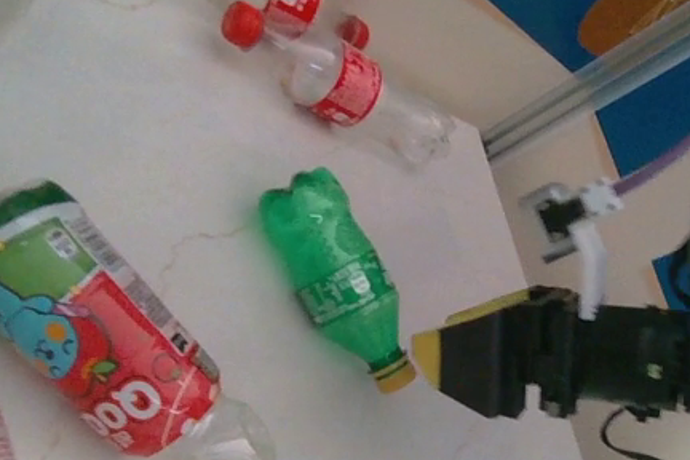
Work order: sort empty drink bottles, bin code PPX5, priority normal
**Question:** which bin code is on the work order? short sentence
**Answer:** The bin code is PPX5.

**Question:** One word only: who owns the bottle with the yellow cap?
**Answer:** Unknown

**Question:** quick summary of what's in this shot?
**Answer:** A black gripper with yellow tips is next to a green bottle on a pale surface, with several red-labelled bottles around it.

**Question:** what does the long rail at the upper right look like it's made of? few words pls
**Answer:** Silvery metal, probably aluminium

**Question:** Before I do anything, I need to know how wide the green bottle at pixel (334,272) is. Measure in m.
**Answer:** 0.063 m

